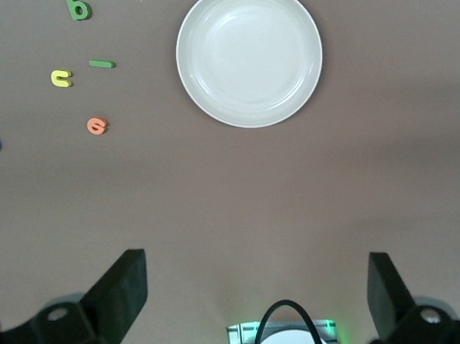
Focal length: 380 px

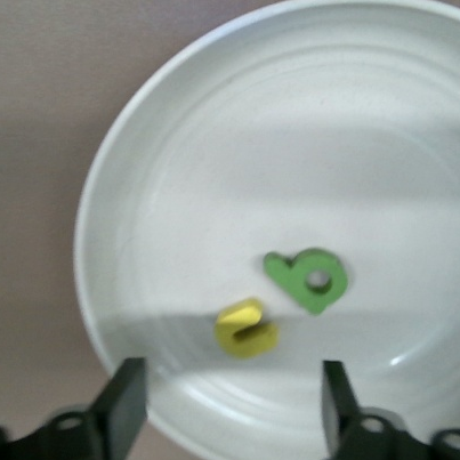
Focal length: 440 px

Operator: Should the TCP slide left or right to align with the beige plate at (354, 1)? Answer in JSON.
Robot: {"answer": "right"}
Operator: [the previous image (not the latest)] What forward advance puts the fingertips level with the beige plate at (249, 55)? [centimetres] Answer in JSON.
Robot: {"answer_cm": 38.6}
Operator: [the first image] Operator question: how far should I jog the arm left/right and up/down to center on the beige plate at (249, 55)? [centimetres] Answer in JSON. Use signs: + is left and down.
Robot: {"left_cm": 3.7, "down_cm": -11.3}
